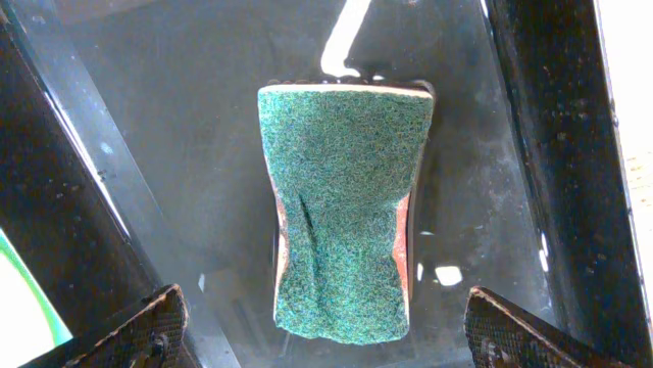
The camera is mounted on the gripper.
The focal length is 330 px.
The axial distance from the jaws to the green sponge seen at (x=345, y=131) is 29 millimeters.
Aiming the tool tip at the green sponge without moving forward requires 7 millimeters right and 43 millimeters up.
